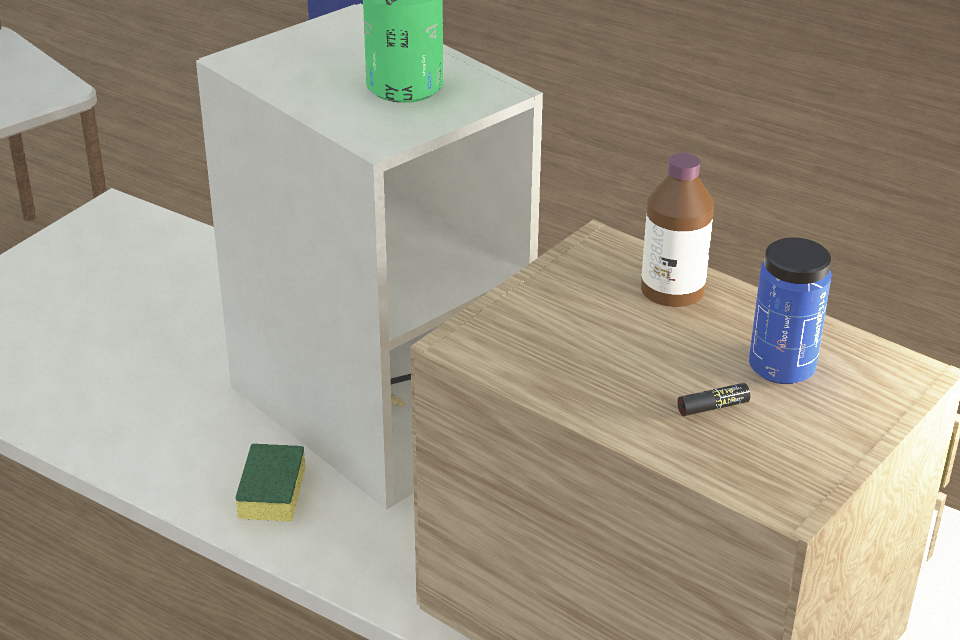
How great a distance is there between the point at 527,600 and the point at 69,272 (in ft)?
3.23

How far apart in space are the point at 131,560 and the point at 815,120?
2126 mm

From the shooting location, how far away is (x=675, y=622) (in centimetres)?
143.2

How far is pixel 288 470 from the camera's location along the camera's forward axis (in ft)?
6.00

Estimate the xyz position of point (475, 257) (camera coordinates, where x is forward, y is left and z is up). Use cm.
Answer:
(183.5, 0.5, 7.3)

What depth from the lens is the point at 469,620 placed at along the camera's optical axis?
164.6cm

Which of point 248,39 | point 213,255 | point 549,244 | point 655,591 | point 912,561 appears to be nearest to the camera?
point 655,591

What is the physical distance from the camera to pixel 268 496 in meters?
1.79

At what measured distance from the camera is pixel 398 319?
1.73m

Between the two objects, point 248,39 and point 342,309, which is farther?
point 248,39

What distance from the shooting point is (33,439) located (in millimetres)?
1927

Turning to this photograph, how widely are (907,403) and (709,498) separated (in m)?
0.24

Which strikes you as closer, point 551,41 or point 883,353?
point 883,353

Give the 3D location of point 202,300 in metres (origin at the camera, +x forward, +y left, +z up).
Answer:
(2.176, 0.385, 0.027)

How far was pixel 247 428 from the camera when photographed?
194.7cm

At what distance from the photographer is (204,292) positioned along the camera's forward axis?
2.19 metres

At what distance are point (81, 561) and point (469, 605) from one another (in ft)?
3.92

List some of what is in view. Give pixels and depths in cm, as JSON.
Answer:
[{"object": "jar", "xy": [790, 310], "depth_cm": 140.5}, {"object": "sponge", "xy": [270, 482], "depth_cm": 181.3}]
